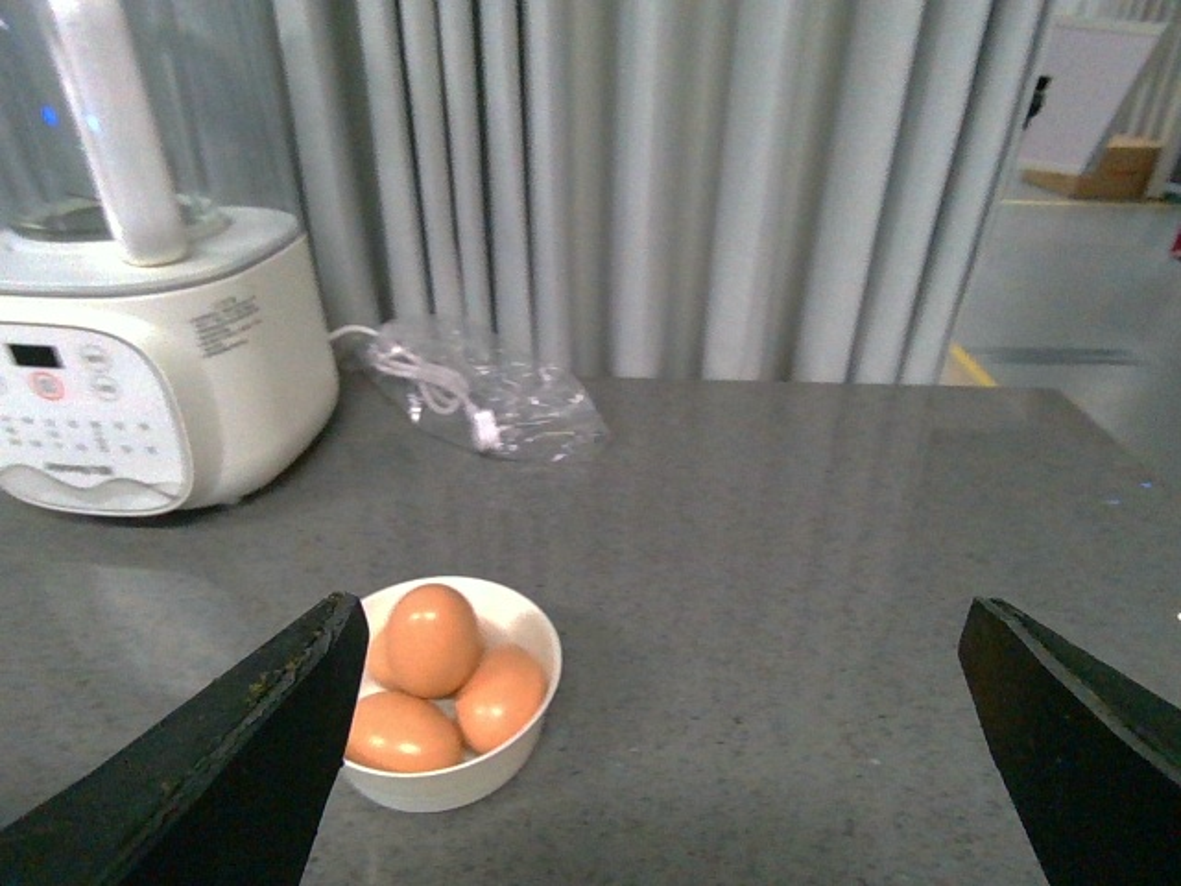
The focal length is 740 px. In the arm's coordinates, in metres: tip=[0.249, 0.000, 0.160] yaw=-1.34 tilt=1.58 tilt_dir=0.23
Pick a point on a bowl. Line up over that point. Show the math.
Bowl: at (443, 785)
Going straight down, the gripper lands: below the picture
Gap right in the picture ~ -0.064 m
Gap up in the picture ~ 0.117 m
Picture right, in the arm's axes = (cos(yaw), sin(yaw)) = (cos(-1.34), sin(-1.34)) = (0.229, -0.973)
Picture up, in the arm's axes = (-sin(yaw), cos(yaw)) = (0.973, 0.229)
Move = gap right * picture right + gap up * picture up = -0.064 * (0.229, -0.973) + 0.117 * (0.973, 0.229) = (0.099, 0.089) m
Goal = tip + move = (0.249, 0.000) + (0.099, 0.089) = (0.348, 0.089) m
Length of the move = sqrt(0.099**2 + 0.089**2) = 0.133 m
Already lined up (within 0.02 m)? 0.133 >= 0.02, so no
